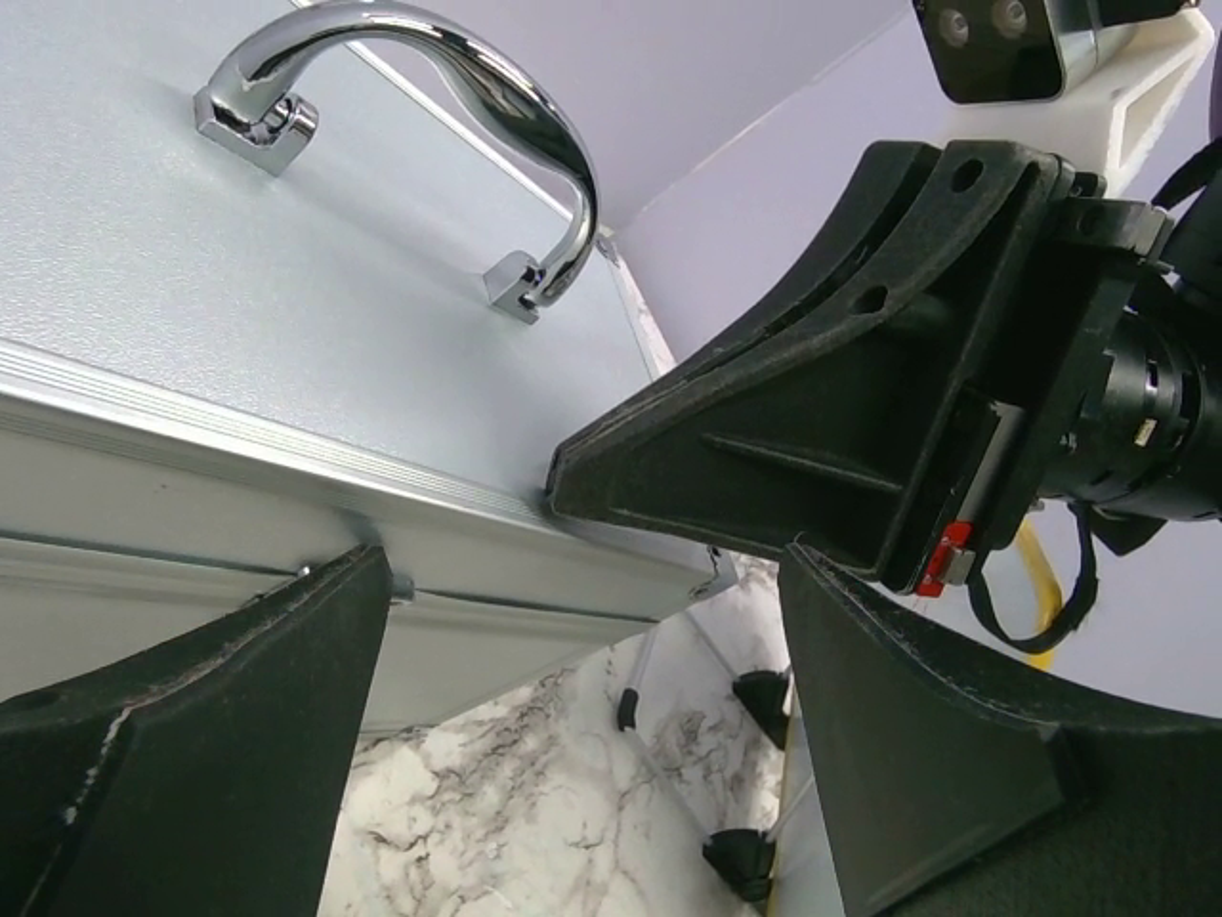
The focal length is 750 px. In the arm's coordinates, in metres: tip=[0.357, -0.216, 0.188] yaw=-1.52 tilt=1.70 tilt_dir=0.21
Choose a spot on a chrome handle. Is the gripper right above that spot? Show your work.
Chrome handle: pixel (249, 109)
Going straight down, the gripper lands at: (520, 600)
Offset right in the image ~ -0.098 m
Offset up in the image ~ 0.051 m
Image right, in the arm's axes = (cos(yaw), sin(yaw)) = (cos(-1.52), sin(-1.52)) = (0.051, -0.999)
Image up, in the arm's axes = (-sin(yaw), cos(yaw)) = (0.999, 0.051)
Move = offset right * image right + offset up * image up = -0.098 * (0.051, -0.999) + 0.051 * (0.999, 0.051) = (0.046, 0.101) m
New position = tip + move = (0.357, -0.216) + (0.046, 0.101) = (0.403, -0.115) m
Distance to move = sqrt(0.046**2 + 0.101**2) = 0.111 m
Lined up (within 0.02 m)? 0.111 >= 0.02, so no
